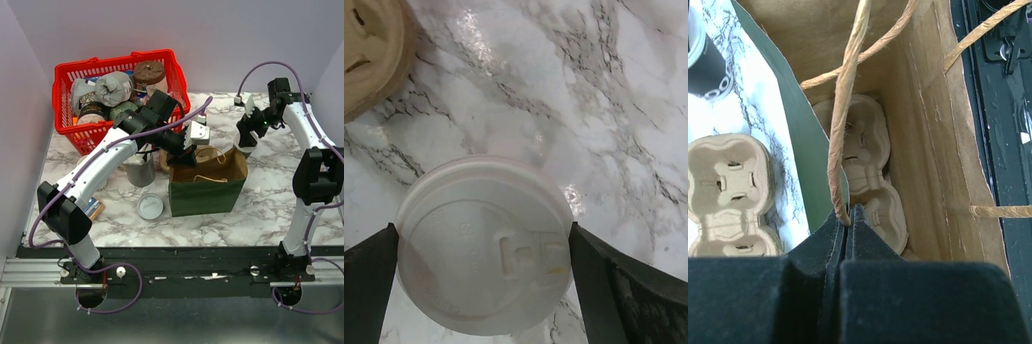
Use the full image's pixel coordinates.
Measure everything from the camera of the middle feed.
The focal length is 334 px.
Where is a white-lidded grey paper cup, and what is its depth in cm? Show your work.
Location: (478, 243)
Endpoints: (483, 156), (483, 335)
Apparent size = 335 - 156 = 179 px
Actual size ≈ 8.4 cm
Distance from the camera = focal length · actual size / apparent size = 334 · 8.4 / 179 = 15.7 cm
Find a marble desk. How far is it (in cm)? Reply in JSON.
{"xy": [629, 98], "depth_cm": 24.3}
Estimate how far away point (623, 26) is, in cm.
23.4
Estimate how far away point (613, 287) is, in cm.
9.6
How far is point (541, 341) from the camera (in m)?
0.289
